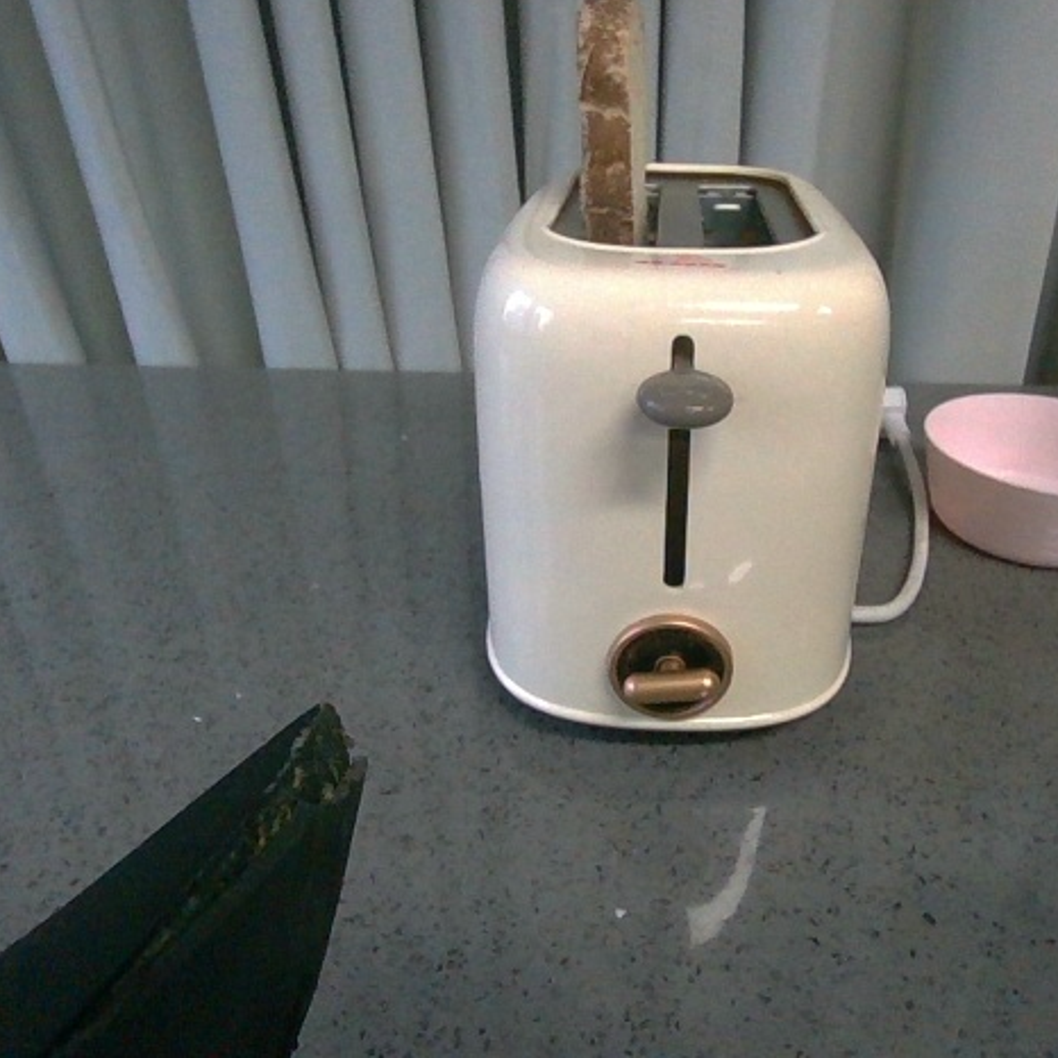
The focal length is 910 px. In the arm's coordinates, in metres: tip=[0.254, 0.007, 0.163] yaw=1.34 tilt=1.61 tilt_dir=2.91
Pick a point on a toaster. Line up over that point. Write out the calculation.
Toaster: pixel (677, 514)
Going straight down, the gripper lands: below the picture
Error right in the picture ~ 0.007 m
Error up in the picture ~ 0.152 m
Picture right, in the arm's axes = (cos(yaw), sin(yaw)) = (cos(1.34), sin(1.34)) = (0.229, 0.973)
Picture up, in the arm's axes = (-sin(yaw), cos(yaw)) = (-0.973, 0.229)
Move = error right * picture right + error up * picture up = 0.007 * (0.229, 0.973) + 0.152 * (-0.973, 0.229) = (-0.146, 0.042) m
New position = tip + move = (0.254, 0.007) + (-0.146, 0.042) = (0.108, 0.049) m
Distance to move = sqrt((-0.146)**2 + 0.042**2) = 0.152 m
Already lined up (within 0.02 m)? 0.152 >= 0.02, so no
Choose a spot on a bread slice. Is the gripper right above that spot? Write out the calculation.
Bread slice: pixel (611, 107)
Going straight down, the gripper lands: below the picture
Error right in the picture ~ -0.015 m
Error up in the picture ~ 0.245 m
Picture right, in the arm's axes = (cos(yaw), sin(yaw)) = (cos(1.34), sin(1.34)) = (0.229, 0.973)
Picture up, in the arm's axes = (-sin(yaw), cos(yaw)) = (-0.973, 0.229)
Move = error right * picture right + error up * picture up = -0.015 * (0.229, 0.973) + 0.245 * (-0.973, 0.229) = (-0.242, 0.042) m
New position = tip + move = (0.254, 0.007) + (-0.242, 0.042) = (0.012, 0.049) m
Distance to move = sqrt((-0.242)**2 + 0.042**2) = 0.246 m
Lined up (within 0.02 m)? 0.246 >= 0.02, so no
